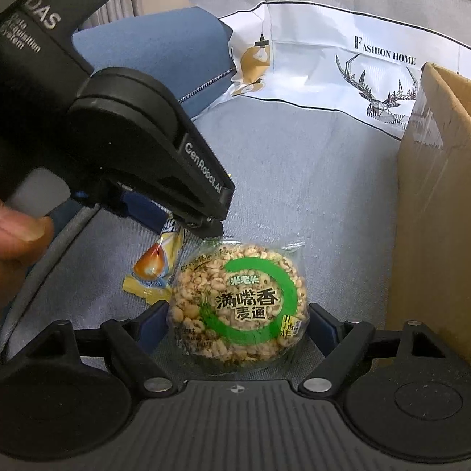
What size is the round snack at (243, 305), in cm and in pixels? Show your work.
Actual size ≈ 6.2 cm
Opposite edges: (171, 301), (306, 309)
Size in the image = √((306 − 171)² + (309 − 301)²) = 135 px
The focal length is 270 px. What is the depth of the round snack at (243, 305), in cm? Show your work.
Depth = focal length × actual size ÷ size in the image = 270 × 6.2 ÷ 135 = 12.4 cm
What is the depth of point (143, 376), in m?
0.060
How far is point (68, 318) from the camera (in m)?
0.174
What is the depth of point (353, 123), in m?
0.322
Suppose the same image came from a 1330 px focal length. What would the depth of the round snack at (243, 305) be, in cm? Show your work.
Depth = focal length × actual size ÷ size in the image = 1330 × 6.2 ÷ 135 = 61.1 cm
